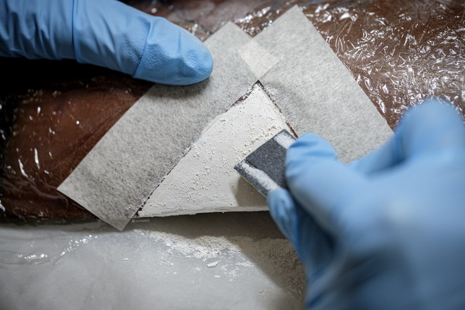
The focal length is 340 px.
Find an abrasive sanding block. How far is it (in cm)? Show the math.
Position in the image: (267, 164)
Opposite edges: (253, 186), (288, 131)
Size in the image = √((288 - 253)² + (186 - 131)²) = 65 px
True size ≈ 1.9 cm
Distance from the camera = focal length · true size / size in the image = 340 · 1.9 / 65 = 9.9 cm
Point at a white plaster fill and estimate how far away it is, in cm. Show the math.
Position in the image: (219, 162)
Opposite edges: (166, 215), (274, 105)
Size in the image = √((274 - 166)² + (215 - 105)²) = 154 px
True size ≈ 4.9 cm
Distance from the camera = focal length · true size / size in the image = 340 · 4.9 / 154 = 10.8 cm
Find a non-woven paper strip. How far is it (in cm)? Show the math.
Position in the image: (162, 132)
Opposite edges: (84, 206), (257, 44)
Size in the image = √((257 - 84)² + (206 - 44)²) = 237 px
True size ≈ 8.0 cm
Distance from the camera = focal length · true size / size in the image = 340 · 8.0 / 237 = 11.5 cm
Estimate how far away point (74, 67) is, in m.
0.122
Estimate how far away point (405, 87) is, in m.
0.102
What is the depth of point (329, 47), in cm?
11.0
